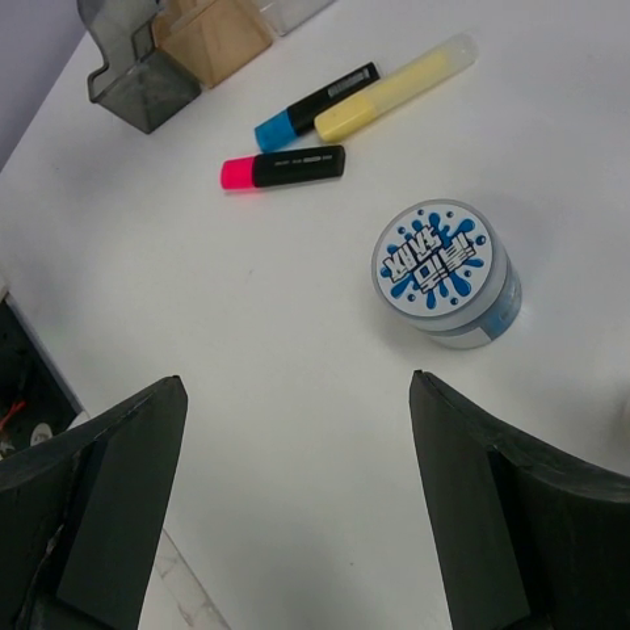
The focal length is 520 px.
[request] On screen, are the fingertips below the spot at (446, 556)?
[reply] nope
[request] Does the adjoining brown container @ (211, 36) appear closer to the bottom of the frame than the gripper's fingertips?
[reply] nope
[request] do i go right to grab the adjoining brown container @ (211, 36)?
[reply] nope
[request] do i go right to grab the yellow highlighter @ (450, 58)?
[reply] yep
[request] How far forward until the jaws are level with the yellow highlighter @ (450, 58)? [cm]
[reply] approx. 27.2 centimeters
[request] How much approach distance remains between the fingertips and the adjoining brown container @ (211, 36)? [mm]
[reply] approx. 368 millimeters
